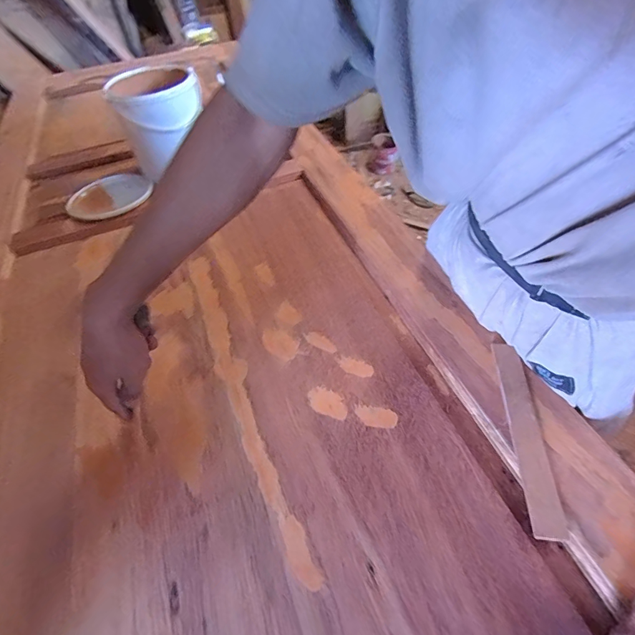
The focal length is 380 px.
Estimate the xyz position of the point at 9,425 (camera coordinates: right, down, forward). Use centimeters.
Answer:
(-41.5, 14.5, 51.6)

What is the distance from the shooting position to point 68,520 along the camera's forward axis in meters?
0.435

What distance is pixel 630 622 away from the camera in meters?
0.314

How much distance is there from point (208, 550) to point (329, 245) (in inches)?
19.99

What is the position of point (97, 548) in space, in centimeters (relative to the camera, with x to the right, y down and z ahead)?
(-23.7, 24.9, 41.2)

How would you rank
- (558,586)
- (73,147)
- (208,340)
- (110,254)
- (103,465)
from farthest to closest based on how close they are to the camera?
(73,147) > (110,254) > (208,340) > (103,465) > (558,586)

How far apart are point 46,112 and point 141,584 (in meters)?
1.441

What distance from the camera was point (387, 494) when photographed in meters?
0.421

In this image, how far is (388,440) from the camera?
460 mm

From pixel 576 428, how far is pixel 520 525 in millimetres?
135

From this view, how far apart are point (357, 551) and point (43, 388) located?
0.487 meters

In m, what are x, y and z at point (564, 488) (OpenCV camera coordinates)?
(0.261, 0.181, 0.405)

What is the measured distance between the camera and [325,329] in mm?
575

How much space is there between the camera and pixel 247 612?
0.364 metres

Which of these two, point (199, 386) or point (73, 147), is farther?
point (73, 147)

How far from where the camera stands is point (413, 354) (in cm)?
54.4

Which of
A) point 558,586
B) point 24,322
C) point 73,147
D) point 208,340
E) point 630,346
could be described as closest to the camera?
point 558,586

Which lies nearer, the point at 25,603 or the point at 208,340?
the point at 25,603

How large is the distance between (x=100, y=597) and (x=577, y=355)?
0.552m

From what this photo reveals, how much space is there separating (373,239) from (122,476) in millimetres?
530

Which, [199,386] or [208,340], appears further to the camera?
[208,340]

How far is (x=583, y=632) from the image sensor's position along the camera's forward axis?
335 mm

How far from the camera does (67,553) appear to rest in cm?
41.2
